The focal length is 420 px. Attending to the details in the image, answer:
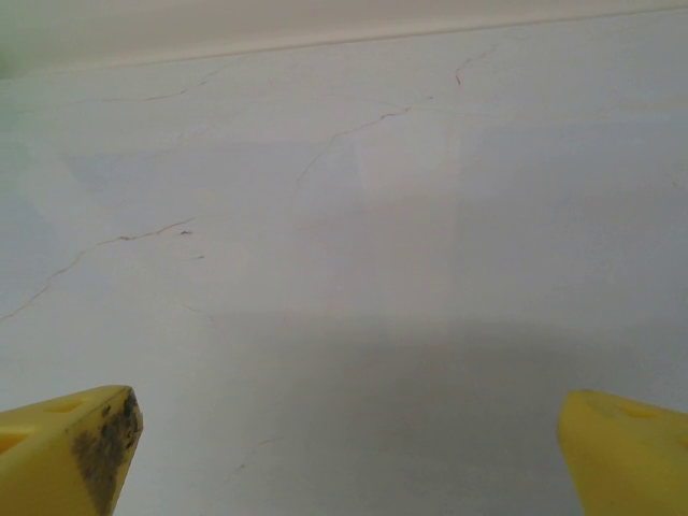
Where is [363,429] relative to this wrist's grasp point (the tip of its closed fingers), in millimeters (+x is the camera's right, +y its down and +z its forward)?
(7, 33, 71)

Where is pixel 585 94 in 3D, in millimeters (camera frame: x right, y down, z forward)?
(160, -108, 275)

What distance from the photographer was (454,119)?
27.9 centimetres

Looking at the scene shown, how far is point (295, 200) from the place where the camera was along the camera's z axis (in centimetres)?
25.4

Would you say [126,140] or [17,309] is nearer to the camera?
[17,309]

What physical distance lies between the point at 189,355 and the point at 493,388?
136 mm

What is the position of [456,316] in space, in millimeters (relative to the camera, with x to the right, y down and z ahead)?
(51, 26, 189)

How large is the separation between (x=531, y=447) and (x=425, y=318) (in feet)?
0.21

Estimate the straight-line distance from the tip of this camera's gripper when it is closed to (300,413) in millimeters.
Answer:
86

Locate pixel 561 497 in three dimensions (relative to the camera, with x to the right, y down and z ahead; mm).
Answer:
(74, 80, 141)

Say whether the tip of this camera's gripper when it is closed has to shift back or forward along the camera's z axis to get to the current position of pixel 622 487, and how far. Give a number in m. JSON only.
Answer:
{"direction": "back", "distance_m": 0.020}

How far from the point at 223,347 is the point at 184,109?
0.23 metres

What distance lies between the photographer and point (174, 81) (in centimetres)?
38.0

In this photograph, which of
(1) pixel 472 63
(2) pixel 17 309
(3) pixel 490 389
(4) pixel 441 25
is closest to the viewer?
(3) pixel 490 389

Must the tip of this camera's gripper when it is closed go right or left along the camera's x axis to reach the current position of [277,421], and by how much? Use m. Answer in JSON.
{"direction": "left", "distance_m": 0.028}

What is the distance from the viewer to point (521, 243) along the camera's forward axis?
20.8 centimetres

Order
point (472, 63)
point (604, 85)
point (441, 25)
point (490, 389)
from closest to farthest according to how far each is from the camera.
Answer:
point (490, 389)
point (604, 85)
point (472, 63)
point (441, 25)

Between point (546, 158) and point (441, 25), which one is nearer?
point (546, 158)

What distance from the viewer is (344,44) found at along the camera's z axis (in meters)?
0.37

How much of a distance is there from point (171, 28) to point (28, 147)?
17.9cm

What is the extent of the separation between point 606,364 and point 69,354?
0.24 meters

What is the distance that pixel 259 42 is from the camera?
41.0cm

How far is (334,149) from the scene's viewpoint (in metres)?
0.28

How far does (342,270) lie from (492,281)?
73mm

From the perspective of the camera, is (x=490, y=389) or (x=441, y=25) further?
(x=441, y=25)

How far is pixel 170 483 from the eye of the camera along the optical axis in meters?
0.16

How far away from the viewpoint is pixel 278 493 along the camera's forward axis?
0.15 meters
